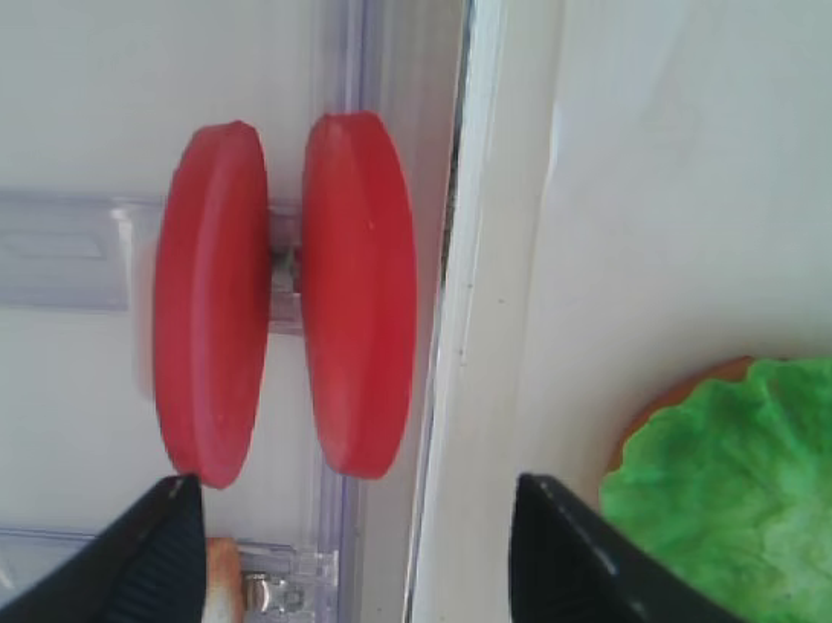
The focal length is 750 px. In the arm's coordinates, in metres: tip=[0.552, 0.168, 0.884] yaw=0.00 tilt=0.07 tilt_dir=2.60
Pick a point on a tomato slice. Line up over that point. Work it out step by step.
Tomato slice: at (214, 248)
Where the gripper would land: (363, 444)
Error right in the picture ≈ -0.027 m
Error up in the picture ≈ 0.037 m
Picture right, in the arm's axes = (cos(yaw), sin(yaw)) = (cos(0.00), sin(0.00)) = (1.000, 0.000)
Picture up, in the arm's axes = (-sin(yaw), cos(yaw)) = (0.000, 1.000)
Move = error right × picture right + error up × picture up = -0.027 × (1.000, 0.000) + 0.037 × (0.000, 1.000) = (-0.027, 0.037) m
Target = tip + move = (0.552, 0.168) + (-0.027, 0.037) = (0.525, 0.205) m
Length of the move = √((-0.027)² + 0.037²) = 0.046 m
Lined up already (within 0.02 m)? 0.046 ≥ 0.02, so no
